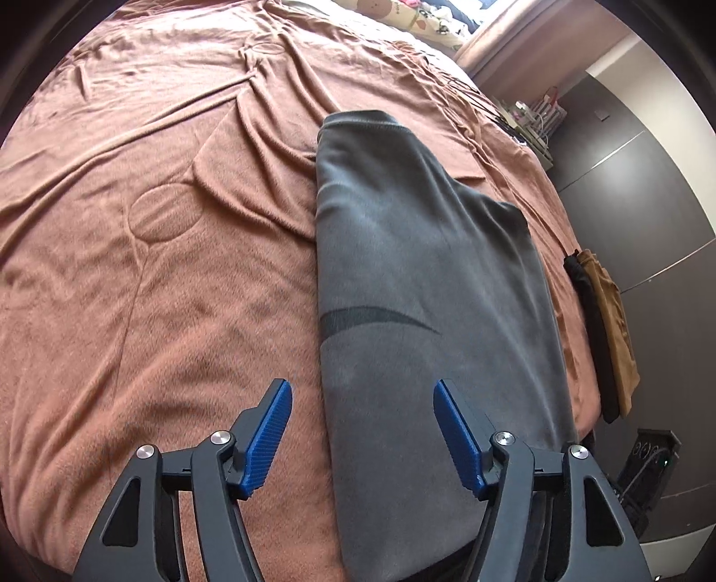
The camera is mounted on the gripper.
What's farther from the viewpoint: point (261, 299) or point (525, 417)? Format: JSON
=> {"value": "point (525, 417)"}
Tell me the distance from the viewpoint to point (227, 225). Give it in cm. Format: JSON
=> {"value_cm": 15.9}
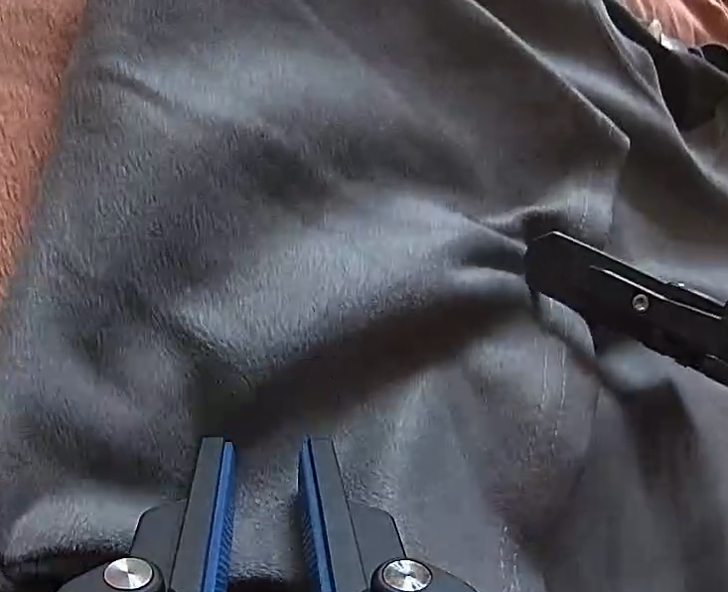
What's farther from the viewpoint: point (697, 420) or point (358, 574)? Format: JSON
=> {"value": "point (697, 420)"}
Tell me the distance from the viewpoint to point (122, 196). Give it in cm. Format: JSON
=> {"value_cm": 11.4}
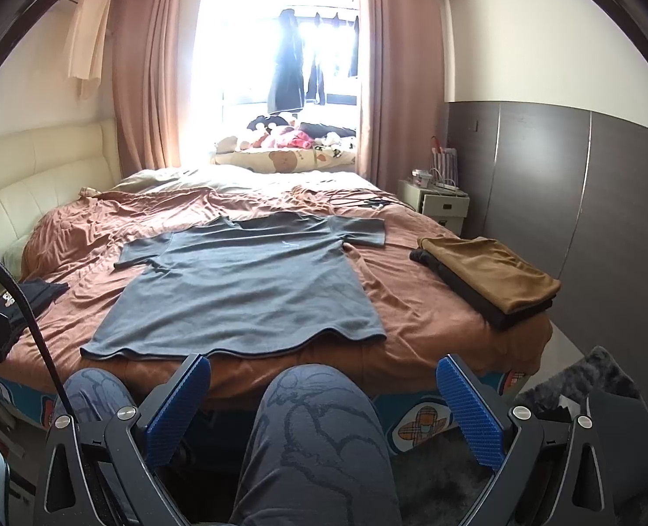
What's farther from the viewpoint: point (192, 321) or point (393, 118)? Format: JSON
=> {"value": "point (393, 118)"}
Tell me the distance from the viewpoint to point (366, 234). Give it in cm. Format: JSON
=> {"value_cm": 83.8}
